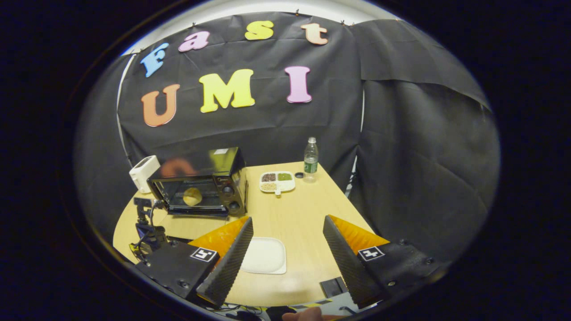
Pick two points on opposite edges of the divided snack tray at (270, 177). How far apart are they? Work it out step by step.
Physical size ~ 15.4 cm
Opposite edges: (259, 182), (294, 180)
Size in pixels = sqrt((294 - 259)**2 + (182 - 180)**2) = 35 px
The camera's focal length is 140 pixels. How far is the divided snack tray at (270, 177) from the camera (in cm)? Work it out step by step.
Distance from the camera = focal length * physical size / size in pixels = 140 * 15.4 / 35 = 61.6 cm
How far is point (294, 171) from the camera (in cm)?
71.9
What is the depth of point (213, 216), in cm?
43.0
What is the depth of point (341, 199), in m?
0.513
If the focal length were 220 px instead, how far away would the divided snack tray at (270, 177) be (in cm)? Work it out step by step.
Distance from the camera = focal length * physical size / size in pixels = 220 * 15.4 / 35 = 96.8 cm
